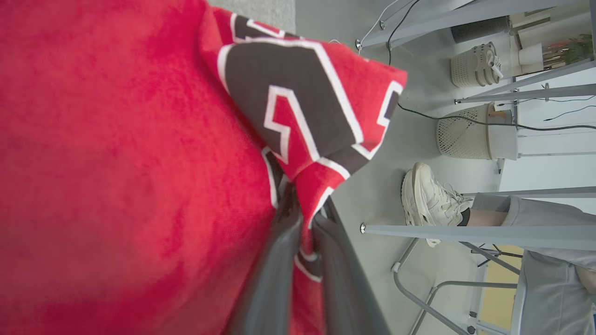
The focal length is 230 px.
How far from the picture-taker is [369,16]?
0.86 m

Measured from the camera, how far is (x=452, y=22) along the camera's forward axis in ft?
2.03

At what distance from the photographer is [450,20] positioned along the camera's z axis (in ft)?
2.04

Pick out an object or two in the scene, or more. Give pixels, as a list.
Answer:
- garment (117, 163)
- mesh basket (461, 132)
